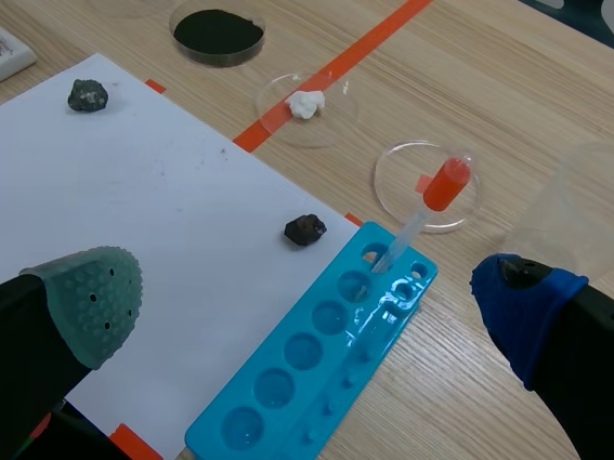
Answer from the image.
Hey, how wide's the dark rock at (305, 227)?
The dark rock at (305, 227) is roughly 0.025 m across.

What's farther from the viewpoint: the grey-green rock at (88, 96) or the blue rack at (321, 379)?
Of the grey-green rock at (88, 96) and the blue rack at (321, 379), the one sitting further away is the grey-green rock.

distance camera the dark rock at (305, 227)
From where the picture was taken, the dark rock at (305, 227) is about 0.301 m away.

